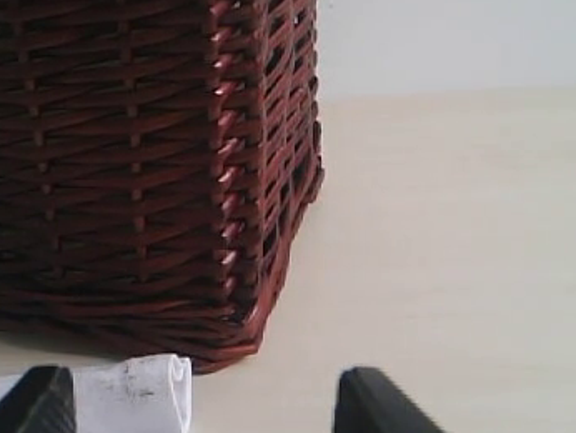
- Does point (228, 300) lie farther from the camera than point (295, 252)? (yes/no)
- No.
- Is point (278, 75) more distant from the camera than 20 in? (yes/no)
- No.
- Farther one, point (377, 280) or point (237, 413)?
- Point (377, 280).
